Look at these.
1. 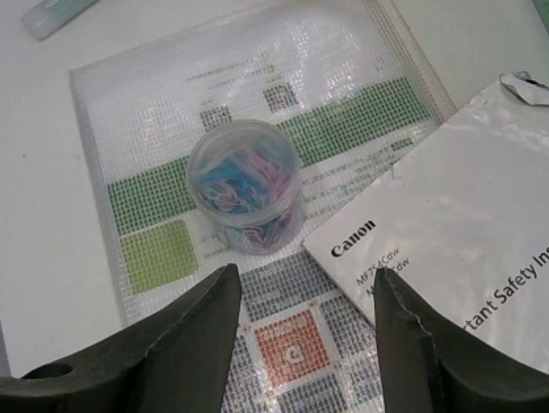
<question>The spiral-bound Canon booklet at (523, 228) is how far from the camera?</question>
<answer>27.3 cm</answer>
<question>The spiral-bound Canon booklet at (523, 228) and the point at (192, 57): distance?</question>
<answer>25.2 cm</answer>
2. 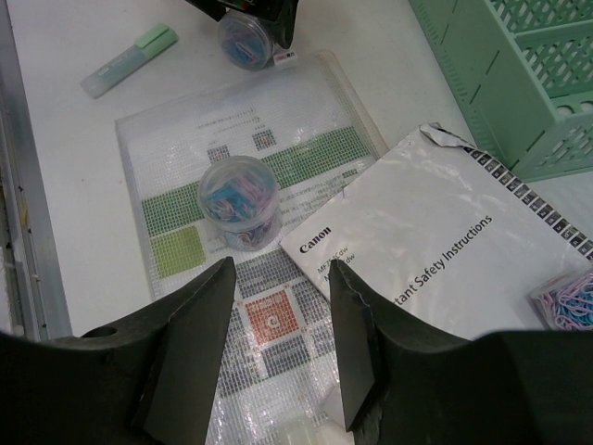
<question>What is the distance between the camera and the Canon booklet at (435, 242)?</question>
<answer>28.3 cm</answer>
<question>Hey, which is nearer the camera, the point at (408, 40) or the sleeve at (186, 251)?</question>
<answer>The sleeve at (186, 251)</answer>
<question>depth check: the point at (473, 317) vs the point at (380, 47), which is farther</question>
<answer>The point at (380, 47)</answer>
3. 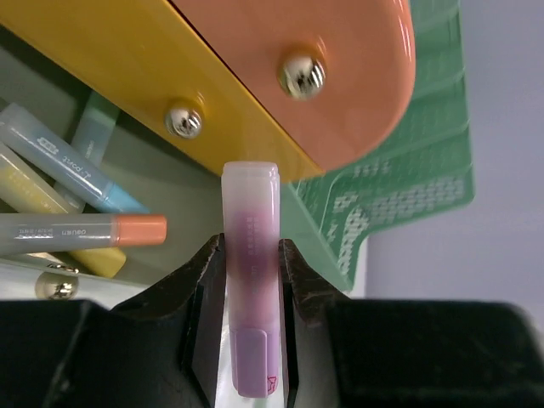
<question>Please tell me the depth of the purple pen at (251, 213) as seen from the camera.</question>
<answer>14.4 cm</answer>
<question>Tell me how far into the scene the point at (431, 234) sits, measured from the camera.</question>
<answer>94.6 cm</answer>
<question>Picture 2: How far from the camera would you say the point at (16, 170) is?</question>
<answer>36.2 cm</answer>
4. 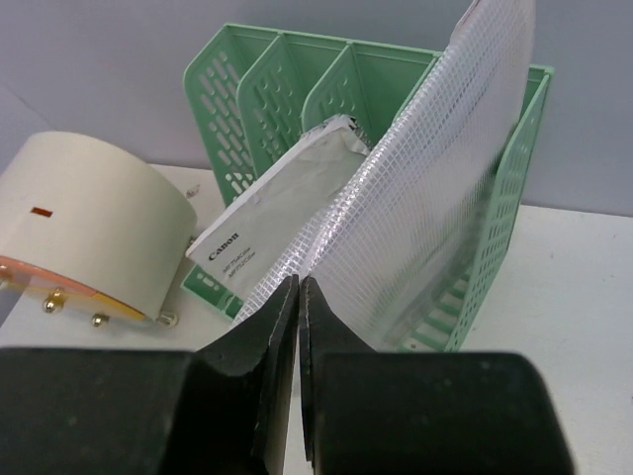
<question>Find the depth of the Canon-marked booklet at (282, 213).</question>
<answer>32.6 cm</answer>
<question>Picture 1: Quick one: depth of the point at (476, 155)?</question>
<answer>29.3 cm</answer>
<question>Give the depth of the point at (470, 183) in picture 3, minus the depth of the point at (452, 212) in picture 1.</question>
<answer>29.0 cm</answer>
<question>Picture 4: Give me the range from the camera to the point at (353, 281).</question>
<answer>17.3 cm</answer>
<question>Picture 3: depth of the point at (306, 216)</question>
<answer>42.6 cm</answer>
